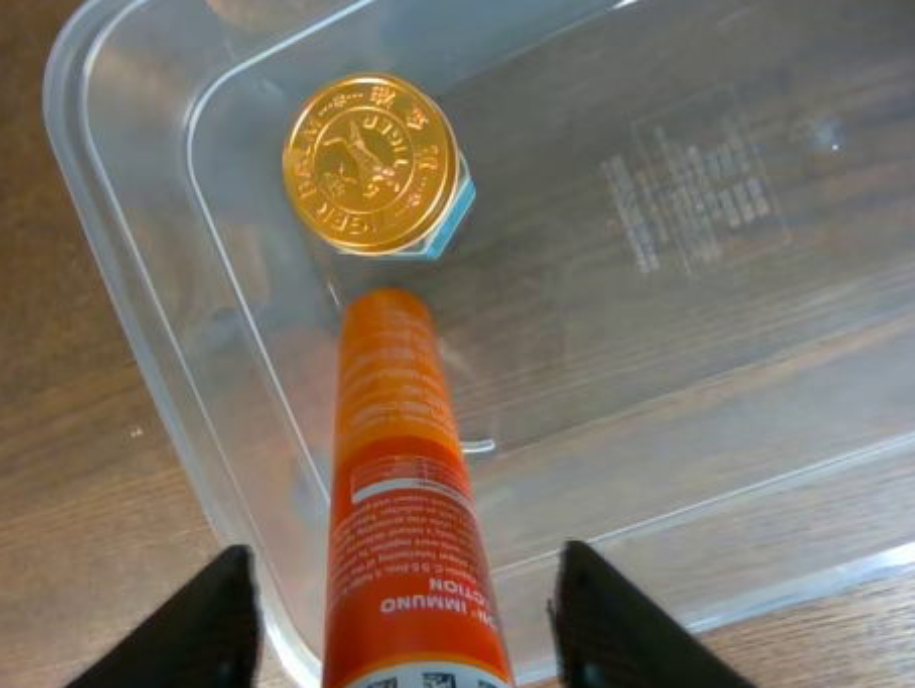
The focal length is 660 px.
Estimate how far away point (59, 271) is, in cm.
21.9
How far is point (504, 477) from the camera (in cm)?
20.5
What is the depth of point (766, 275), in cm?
18.9
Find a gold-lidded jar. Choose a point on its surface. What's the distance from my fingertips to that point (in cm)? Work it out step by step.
Where the fingertips would meet: at (406, 578), depth ≈ 9.5 cm
Gold-lidded jar: at (373, 162), depth ≈ 14.5 cm
Forward = object depth - fingertip depth = 14.5 - 9.5 = 5.0 cm
Right of the fingertips ≈ -0.8 cm
Down from the fingertips ≈ -7.4 cm
Distance = √(forward² + right² + down²) = √(5.0² + (-0.8)² + (-7.4)²) = 9.0 cm
